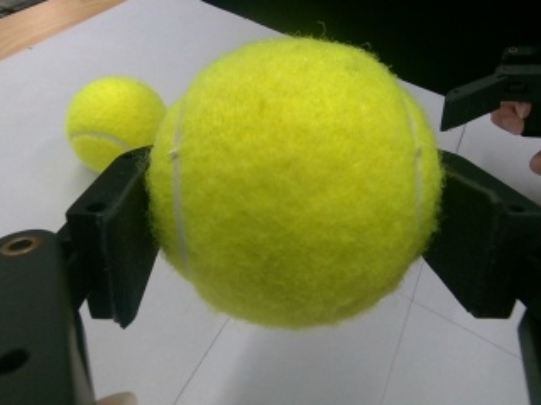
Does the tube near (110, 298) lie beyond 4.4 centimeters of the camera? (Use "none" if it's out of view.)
none
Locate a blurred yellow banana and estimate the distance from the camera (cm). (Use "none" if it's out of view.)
none
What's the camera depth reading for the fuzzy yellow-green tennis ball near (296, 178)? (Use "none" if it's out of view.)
7.1 centimeters.
